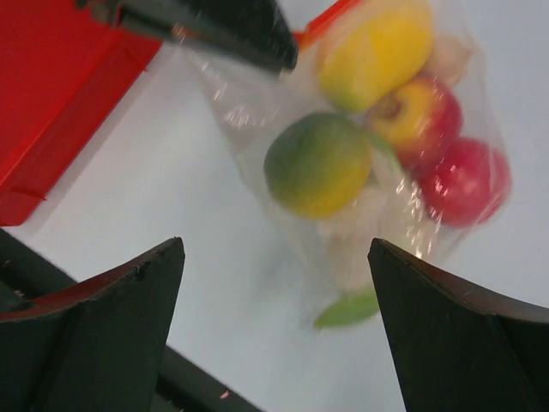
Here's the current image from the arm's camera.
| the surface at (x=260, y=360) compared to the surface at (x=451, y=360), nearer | the surface at (x=451, y=360) |
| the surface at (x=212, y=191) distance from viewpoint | 359 mm |
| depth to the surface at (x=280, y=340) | 332 mm |
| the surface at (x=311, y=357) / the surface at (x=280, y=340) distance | 34 mm |
